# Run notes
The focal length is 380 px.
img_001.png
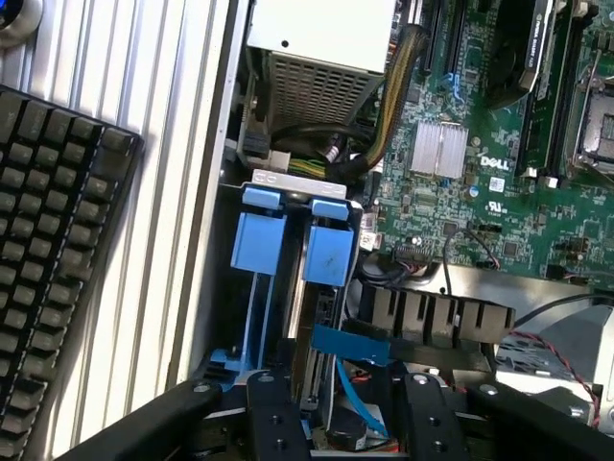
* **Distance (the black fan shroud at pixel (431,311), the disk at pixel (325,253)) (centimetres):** 11.2
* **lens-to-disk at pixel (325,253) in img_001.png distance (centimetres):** 17.9
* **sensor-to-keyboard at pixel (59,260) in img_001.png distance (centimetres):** 29.7
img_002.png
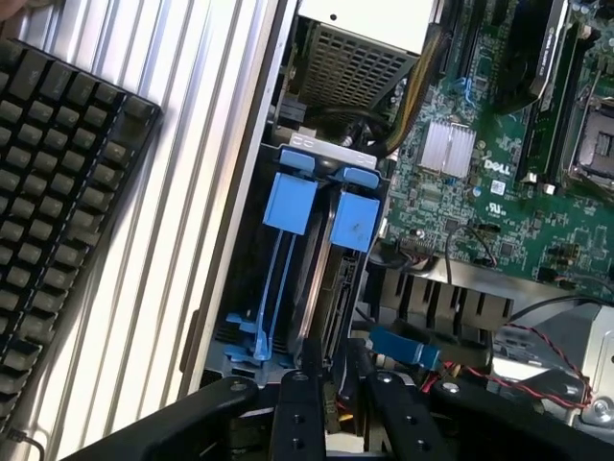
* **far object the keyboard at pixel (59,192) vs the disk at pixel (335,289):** keyboard
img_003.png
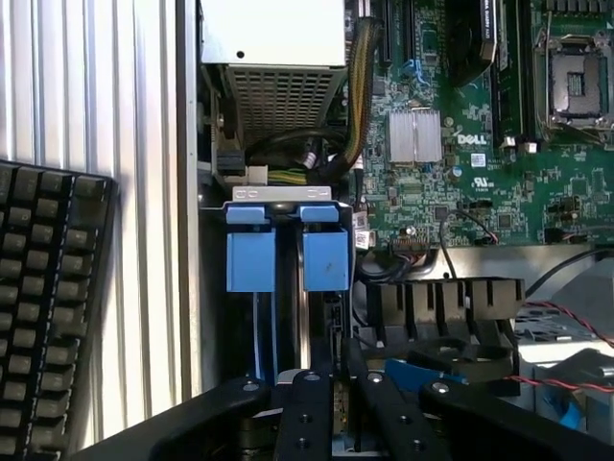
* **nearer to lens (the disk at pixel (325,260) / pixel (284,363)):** disk at pixel (325,260)
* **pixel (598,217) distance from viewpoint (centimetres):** 33.9
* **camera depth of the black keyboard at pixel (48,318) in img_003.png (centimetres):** 28.2
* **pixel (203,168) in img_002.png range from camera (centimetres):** 33.6
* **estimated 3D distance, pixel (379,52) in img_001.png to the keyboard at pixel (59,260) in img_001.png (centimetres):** 28.2
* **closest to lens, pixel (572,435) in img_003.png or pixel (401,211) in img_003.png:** pixel (572,435) in img_003.png
